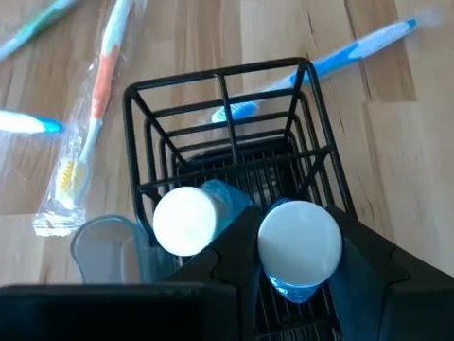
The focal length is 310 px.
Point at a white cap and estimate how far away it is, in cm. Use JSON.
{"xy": [299, 233], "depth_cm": 8.0}
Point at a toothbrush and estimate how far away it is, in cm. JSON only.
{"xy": [74, 170], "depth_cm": 19.2}
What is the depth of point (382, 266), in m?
0.065
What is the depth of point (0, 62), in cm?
23.6
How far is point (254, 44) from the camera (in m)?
0.245
